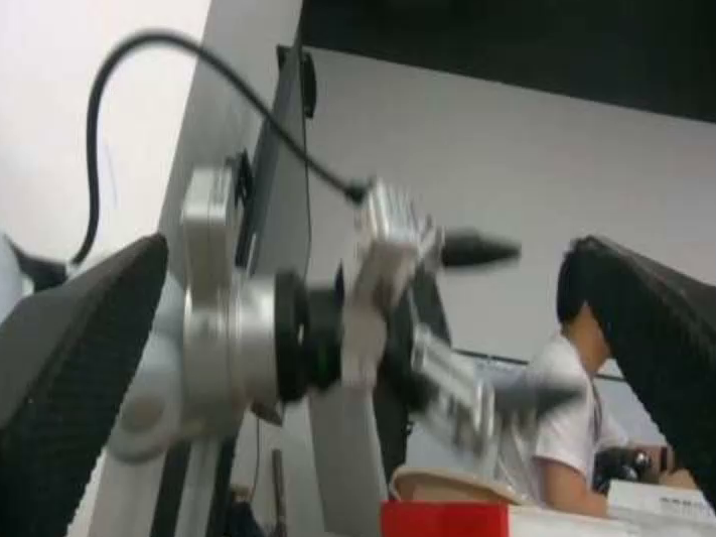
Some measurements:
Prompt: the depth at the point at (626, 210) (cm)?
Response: roughly 338.5 cm

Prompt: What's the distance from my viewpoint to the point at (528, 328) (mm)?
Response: roughly 3117 mm

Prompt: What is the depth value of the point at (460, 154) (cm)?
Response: roughly 344.6 cm

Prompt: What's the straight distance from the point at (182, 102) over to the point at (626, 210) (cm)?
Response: roughly 319.5 cm

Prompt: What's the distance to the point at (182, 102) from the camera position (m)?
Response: roughly 1.065 m

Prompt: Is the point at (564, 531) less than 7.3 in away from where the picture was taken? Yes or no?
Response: no

